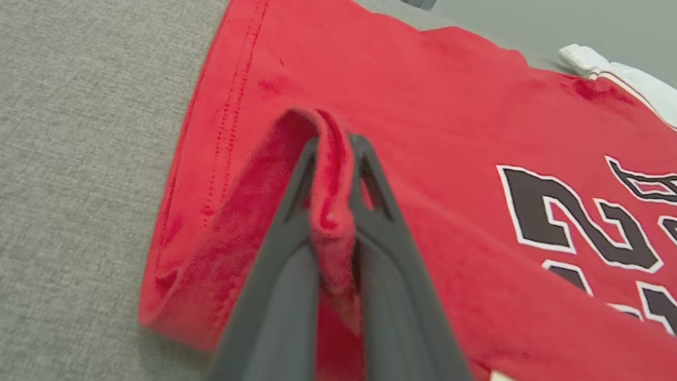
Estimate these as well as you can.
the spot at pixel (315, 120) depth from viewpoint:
10.0 centimetres
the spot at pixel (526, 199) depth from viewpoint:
22.0 centimetres
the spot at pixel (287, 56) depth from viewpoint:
22.2 centimetres
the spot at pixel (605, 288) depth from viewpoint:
20.2 centimetres
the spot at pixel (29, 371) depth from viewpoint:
11.9 centimetres
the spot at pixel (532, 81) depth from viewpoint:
29.9 centimetres
